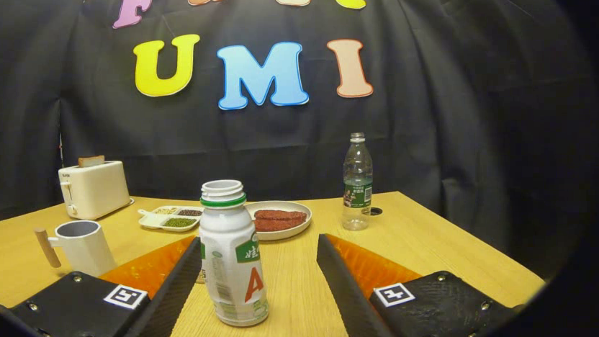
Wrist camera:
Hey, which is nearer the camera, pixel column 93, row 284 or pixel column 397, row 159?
The nearer one is pixel column 93, row 284.

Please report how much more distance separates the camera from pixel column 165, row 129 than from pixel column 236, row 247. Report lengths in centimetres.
Looks like 63.8 centimeters.

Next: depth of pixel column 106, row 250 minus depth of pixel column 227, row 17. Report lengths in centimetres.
About -56.2 centimeters.

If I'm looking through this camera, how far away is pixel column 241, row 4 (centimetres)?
Approximately 79.0 centimeters.

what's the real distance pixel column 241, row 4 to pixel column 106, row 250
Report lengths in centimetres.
113.4 centimeters

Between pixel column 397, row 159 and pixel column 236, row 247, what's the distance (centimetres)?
About 89.4 centimeters apart.

